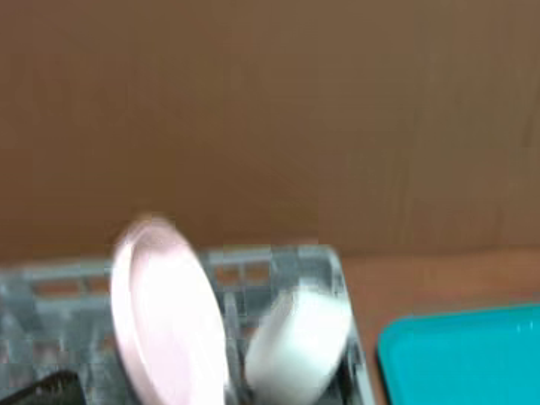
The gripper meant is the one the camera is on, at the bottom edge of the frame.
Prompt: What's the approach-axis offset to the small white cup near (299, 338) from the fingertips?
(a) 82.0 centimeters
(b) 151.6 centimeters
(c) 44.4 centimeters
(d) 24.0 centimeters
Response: (d)

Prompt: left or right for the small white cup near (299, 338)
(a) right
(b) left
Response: (b)

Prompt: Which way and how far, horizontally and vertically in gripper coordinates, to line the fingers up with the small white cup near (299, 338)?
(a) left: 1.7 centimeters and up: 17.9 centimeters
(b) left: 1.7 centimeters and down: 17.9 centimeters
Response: (b)

